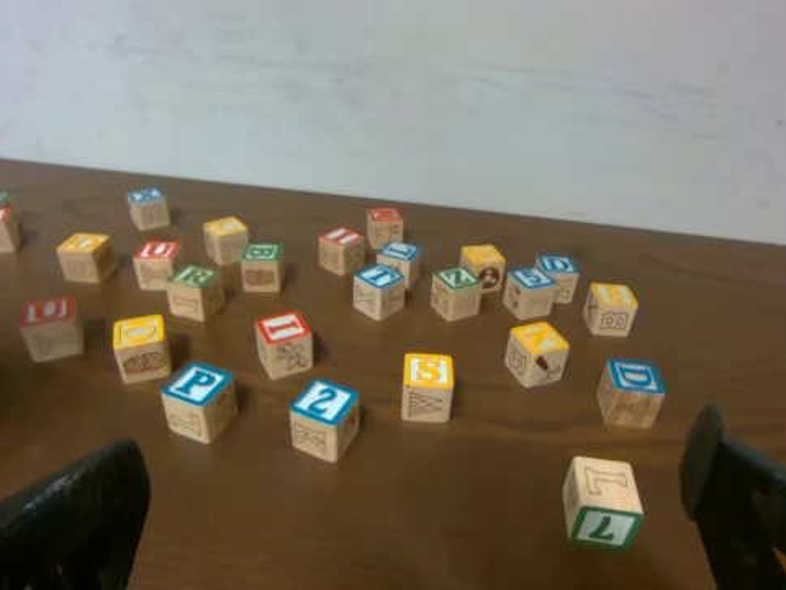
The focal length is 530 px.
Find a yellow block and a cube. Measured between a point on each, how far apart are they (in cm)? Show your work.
Yellow block: pixel (138, 330), depth ~ 34.0 cm
Cube: pixel (600, 492), depth ~ 25.8 cm
Gap across the image ~ 27.8 cm
Depth gap = 34.0 - 25.8 = 8.2 cm
Total distance = sqrt(gap across the image**2 + depth gap**2) = sqrt(27.8**2 + 8.2**2) = 29.0 cm
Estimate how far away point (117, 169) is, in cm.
65.2
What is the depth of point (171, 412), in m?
0.300
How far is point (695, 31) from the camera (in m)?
0.498
